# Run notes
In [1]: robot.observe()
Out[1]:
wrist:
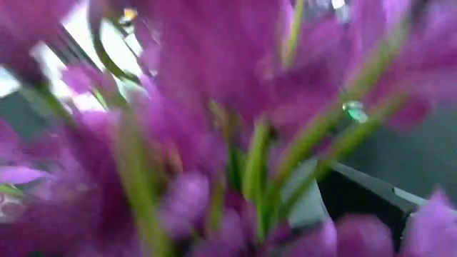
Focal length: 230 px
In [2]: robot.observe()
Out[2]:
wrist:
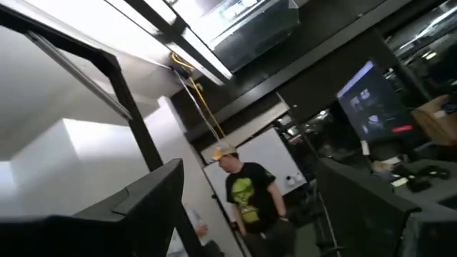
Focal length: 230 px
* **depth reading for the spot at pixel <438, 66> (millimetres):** 3118
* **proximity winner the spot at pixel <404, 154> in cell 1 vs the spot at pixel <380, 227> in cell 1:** spot at pixel <380, 227> in cell 1
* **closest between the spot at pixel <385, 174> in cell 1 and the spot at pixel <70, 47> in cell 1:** spot at pixel <385, 174> in cell 1
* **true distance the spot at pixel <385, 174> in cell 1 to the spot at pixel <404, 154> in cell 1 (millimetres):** 47
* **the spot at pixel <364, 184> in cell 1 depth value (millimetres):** 77
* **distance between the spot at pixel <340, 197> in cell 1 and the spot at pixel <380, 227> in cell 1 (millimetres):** 20
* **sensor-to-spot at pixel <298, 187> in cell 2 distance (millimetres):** 2970
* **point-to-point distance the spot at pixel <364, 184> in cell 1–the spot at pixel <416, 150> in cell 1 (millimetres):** 365
